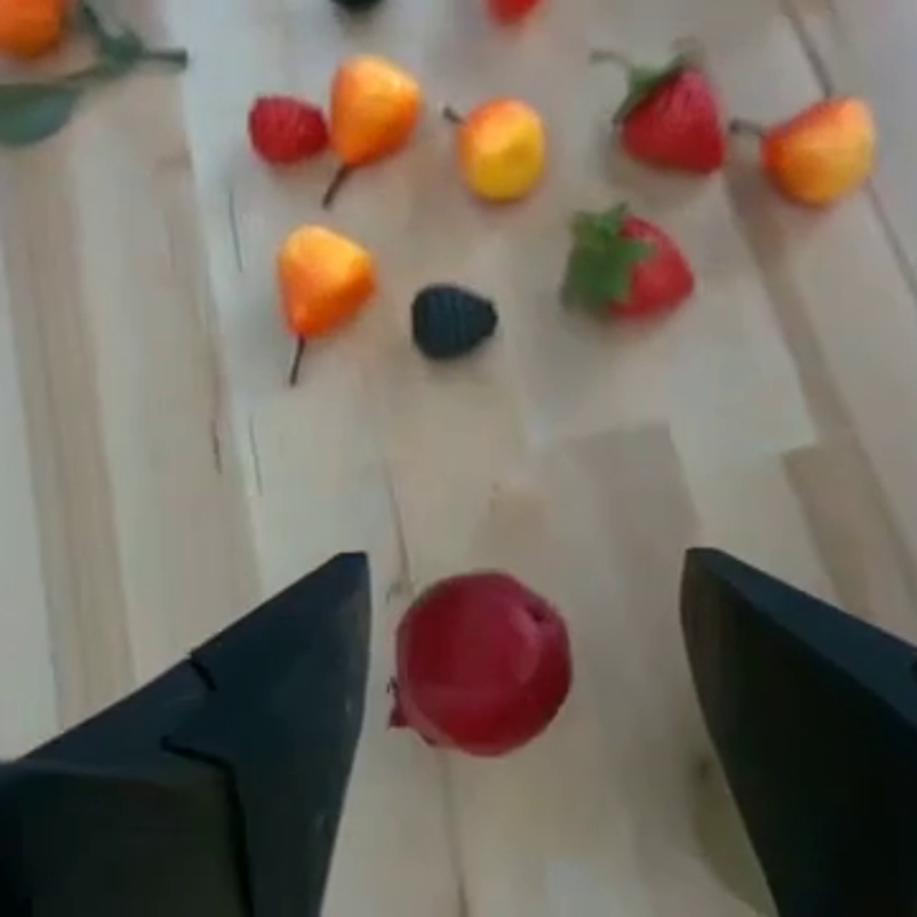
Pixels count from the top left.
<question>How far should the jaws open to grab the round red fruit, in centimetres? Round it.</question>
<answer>~4 cm</answer>
